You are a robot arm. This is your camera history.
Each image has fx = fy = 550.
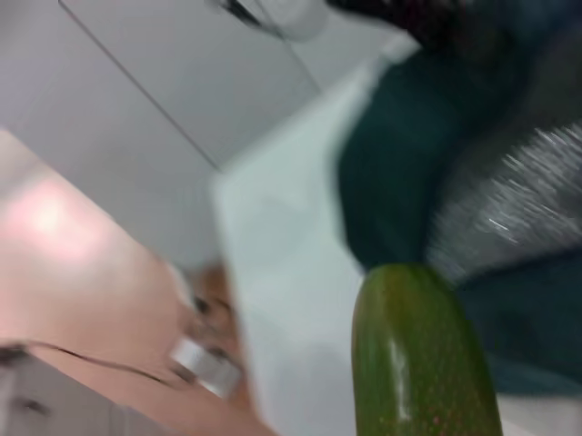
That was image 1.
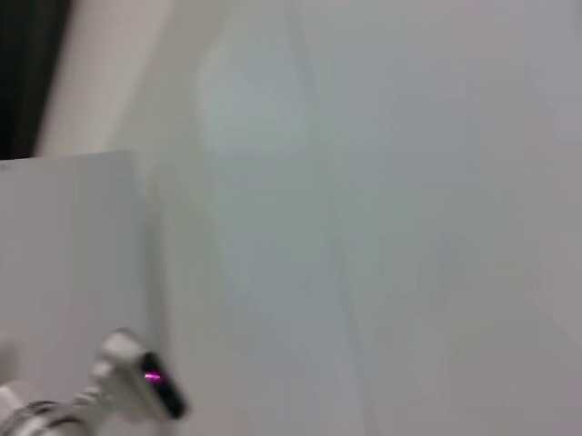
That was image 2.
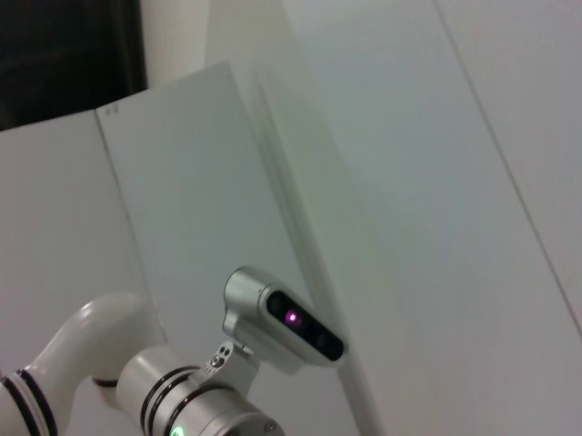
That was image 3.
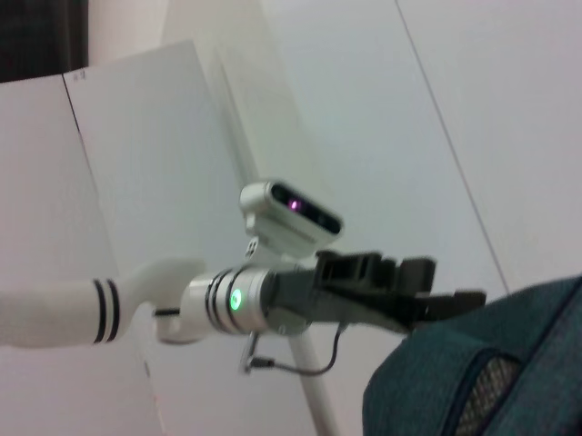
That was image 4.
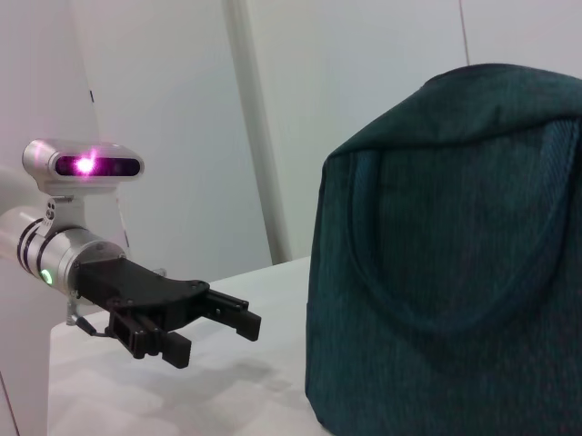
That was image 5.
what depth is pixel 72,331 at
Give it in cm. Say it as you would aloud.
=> sixty-six centimetres
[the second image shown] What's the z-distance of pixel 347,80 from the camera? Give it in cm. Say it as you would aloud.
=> sixty-seven centimetres
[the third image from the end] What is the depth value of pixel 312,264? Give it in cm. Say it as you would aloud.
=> one hundred twenty-eight centimetres
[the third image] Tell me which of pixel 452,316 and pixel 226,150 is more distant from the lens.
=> pixel 226,150
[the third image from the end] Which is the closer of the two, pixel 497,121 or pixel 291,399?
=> pixel 497,121
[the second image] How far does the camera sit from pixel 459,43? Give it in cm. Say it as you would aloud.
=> fifty-three centimetres
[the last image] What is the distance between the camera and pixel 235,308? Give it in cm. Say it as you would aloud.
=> forty-four centimetres
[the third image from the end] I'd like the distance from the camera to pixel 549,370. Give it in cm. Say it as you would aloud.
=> fifty-eight centimetres
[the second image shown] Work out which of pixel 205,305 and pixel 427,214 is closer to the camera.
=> pixel 427,214
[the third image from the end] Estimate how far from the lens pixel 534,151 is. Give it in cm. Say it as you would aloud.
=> fifty-one centimetres
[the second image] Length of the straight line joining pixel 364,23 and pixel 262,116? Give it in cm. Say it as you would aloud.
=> twenty-seven centimetres
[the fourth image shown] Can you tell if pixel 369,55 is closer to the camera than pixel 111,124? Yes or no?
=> yes
